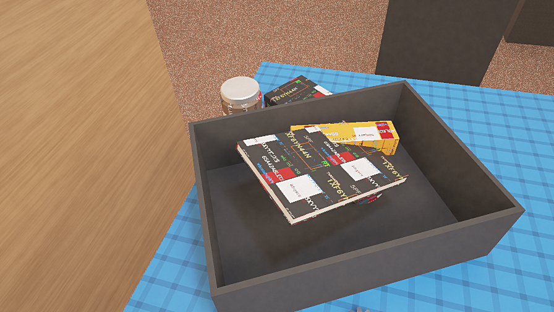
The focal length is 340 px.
From where the picture was taken, the book located at (x=316, y=171) is about 481 mm away.
Depth-wise, of the spot at (x=264, y=160) and the spot at (x=64, y=143), the nearer is the spot at (x=264, y=160).
The estimated depth of the spot at (x=29, y=189) from the camera is 663 mm.
From the lens, the spot at (x=330, y=283) is about 437 mm away.
